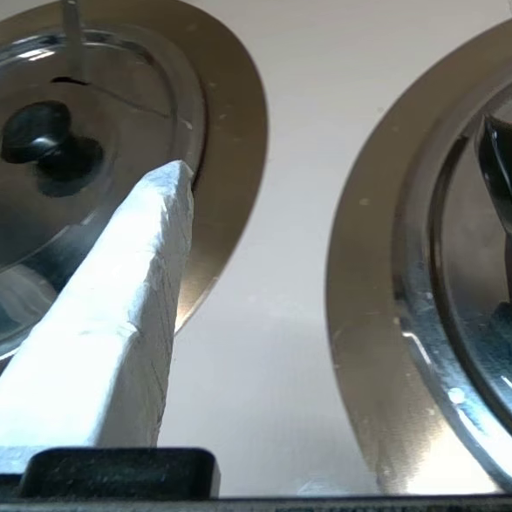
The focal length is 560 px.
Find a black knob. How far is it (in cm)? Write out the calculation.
Location: (36, 138)
Edge pixels: (12, 114), (90, 177)
Size in pixels = sqrt((90 - 12)^2 + (177 - 114)^2) = 100 px
Physical size: about 5.5 cm
Depth = focal length * physical size / size in pixels = 560 * 5.5 / 100 = 30.8 cm
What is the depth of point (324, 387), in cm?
20.9
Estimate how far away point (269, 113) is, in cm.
29.3
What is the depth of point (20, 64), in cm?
35.7
